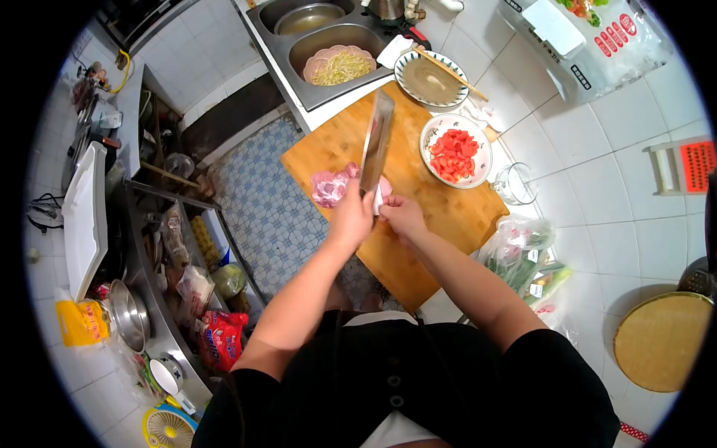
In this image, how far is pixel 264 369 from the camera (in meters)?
0.21

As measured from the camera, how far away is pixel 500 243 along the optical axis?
1.403ft

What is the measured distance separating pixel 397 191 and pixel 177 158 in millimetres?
1283

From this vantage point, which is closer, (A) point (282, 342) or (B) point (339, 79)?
(A) point (282, 342)

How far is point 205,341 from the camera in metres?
0.61

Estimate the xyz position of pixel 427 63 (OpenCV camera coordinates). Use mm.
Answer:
(148, -452, 523)

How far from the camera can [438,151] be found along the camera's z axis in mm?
512

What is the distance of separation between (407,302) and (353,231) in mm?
248

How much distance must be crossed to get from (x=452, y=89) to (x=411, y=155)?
23.9 cm

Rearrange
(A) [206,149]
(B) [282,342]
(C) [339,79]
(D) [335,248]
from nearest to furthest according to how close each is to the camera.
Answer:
1. (B) [282,342]
2. (D) [335,248]
3. (C) [339,79]
4. (A) [206,149]

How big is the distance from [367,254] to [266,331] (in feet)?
0.90

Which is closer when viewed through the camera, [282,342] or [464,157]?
[282,342]

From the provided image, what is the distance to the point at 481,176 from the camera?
0.50m

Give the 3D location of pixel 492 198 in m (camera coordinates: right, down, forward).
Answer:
(0.301, -0.066, 0.532)

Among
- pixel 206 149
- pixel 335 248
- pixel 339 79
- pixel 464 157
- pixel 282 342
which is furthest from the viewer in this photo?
pixel 206 149

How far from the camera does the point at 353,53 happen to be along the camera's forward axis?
655 millimetres

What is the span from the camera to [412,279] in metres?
0.52

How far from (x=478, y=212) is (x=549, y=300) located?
308 millimetres

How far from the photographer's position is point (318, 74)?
2.218 feet

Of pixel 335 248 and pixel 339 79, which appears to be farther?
pixel 339 79

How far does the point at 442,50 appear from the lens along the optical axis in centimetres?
52.4

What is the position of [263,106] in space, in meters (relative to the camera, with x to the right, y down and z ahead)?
(-0.709, -0.752, 1.214)

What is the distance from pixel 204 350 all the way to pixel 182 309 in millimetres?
199
